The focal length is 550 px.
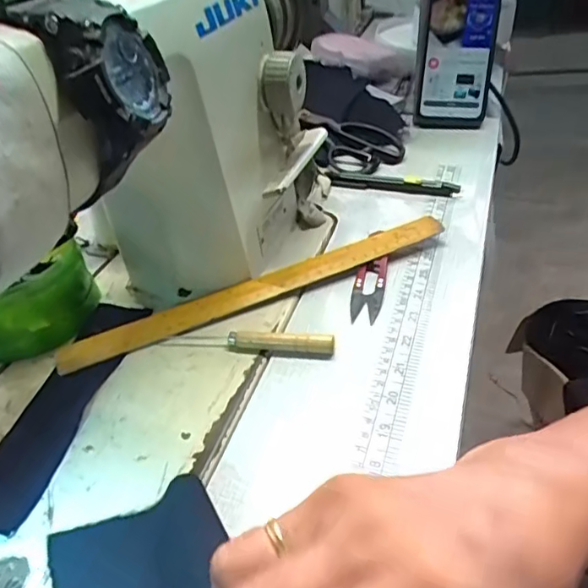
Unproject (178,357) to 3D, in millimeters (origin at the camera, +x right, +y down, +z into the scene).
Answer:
(-78, 43, 375)

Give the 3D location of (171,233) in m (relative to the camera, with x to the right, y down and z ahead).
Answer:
(-0.085, -0.042, 0.386)

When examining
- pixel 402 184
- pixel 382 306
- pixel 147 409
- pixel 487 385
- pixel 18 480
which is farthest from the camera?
pixel 487 385

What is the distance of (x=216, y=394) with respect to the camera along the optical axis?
1.133 feet

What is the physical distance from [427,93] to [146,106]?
1.570 feet

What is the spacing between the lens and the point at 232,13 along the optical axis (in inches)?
13.82

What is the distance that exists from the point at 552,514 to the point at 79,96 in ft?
0.775

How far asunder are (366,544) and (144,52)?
0.728 ft

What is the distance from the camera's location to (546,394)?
0.909 metres

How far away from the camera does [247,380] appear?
0.352 m

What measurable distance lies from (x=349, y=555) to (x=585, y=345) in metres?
0.814

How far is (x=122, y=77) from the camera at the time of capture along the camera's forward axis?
23.8 centimetres

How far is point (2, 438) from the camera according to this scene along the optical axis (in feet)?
1.098

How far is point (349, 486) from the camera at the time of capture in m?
0.168

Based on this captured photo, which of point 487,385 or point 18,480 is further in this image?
point 487,385

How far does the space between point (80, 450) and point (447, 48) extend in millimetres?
544

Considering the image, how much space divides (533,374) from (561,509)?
805 millimetres

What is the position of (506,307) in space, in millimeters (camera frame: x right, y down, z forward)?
(598, 39, 1551)

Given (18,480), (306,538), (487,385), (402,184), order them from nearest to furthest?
(306,538), (18,480), (402,184), (487,385)

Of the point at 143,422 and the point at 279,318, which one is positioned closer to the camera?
the point at 143,422

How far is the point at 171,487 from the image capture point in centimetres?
28.5

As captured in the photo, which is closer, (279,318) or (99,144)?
(99,144)

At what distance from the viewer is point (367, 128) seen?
0.600 m
